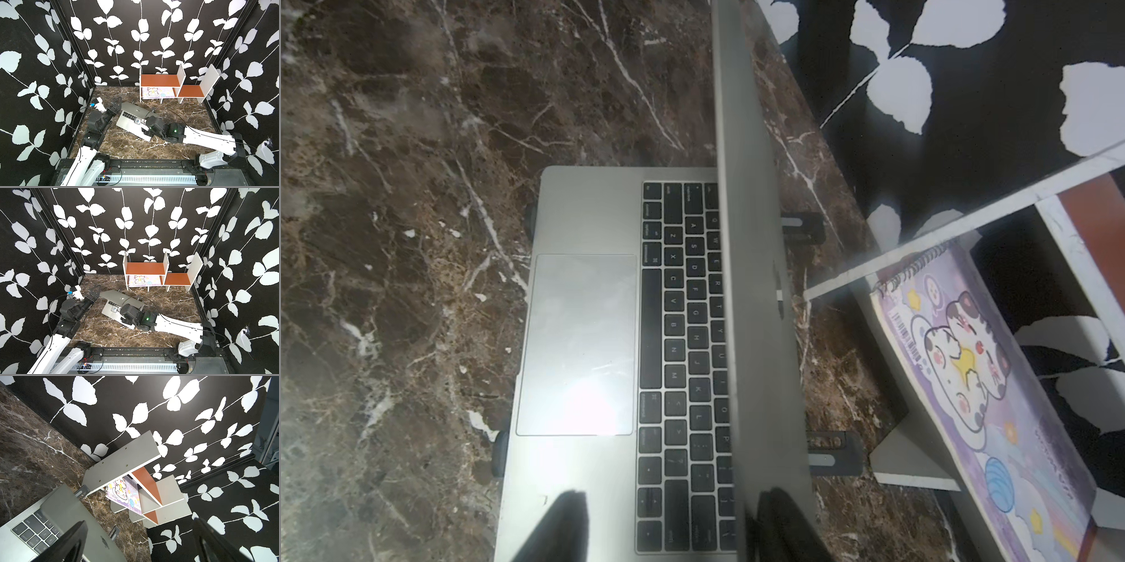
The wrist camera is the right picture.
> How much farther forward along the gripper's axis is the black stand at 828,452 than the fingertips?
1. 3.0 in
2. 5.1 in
2.
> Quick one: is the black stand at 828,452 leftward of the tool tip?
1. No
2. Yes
1.
